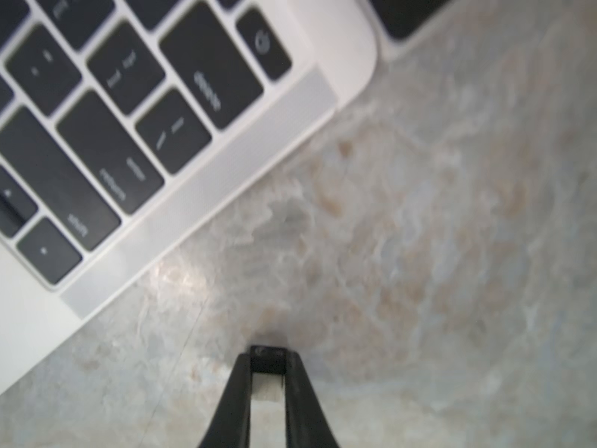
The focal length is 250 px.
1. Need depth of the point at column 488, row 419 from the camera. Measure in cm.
11.4 centimetres
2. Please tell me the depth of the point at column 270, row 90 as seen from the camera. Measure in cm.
6.7 centimetres
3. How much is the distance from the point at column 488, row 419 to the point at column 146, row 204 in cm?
15.5 centimetres
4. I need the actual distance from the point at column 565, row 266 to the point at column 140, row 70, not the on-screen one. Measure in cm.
14.8 centimetres
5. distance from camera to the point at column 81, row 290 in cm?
7.8 centimetres
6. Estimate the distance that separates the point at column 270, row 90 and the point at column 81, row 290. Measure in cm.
8.7 centimetres
